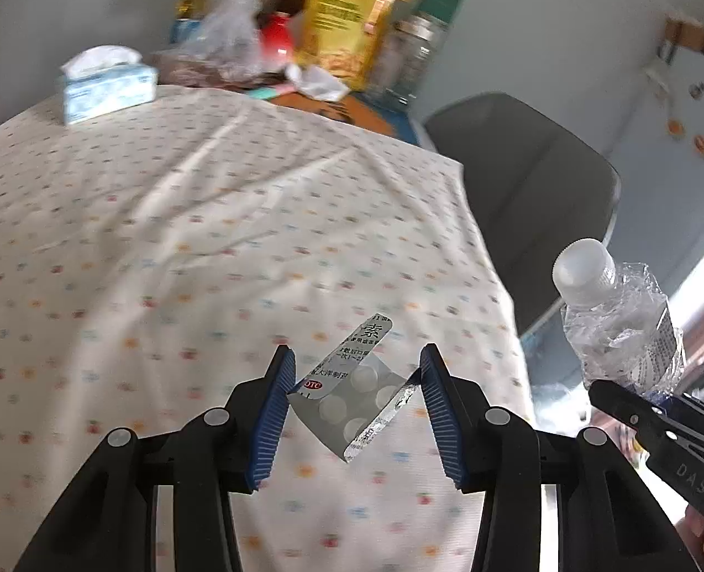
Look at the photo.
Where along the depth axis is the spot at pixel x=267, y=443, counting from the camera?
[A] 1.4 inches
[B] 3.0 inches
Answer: B
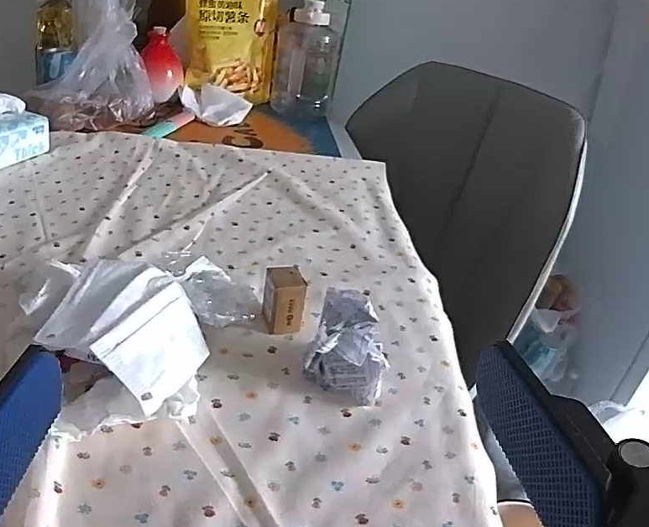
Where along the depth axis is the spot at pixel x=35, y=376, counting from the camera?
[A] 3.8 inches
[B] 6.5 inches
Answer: A
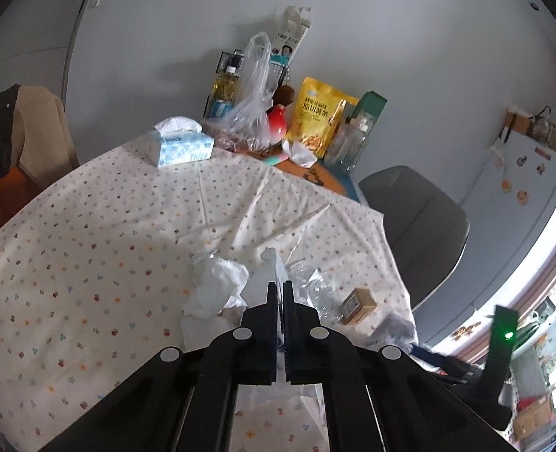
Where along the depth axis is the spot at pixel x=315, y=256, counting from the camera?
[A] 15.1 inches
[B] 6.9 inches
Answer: A
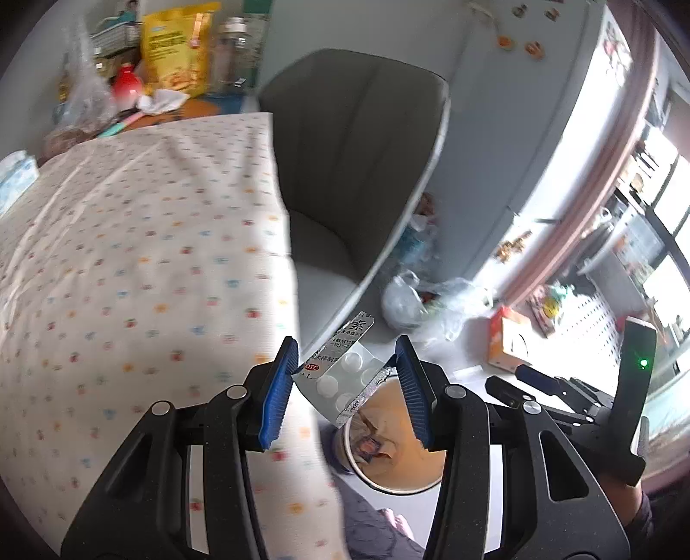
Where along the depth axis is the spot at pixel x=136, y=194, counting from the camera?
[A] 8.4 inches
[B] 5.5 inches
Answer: A
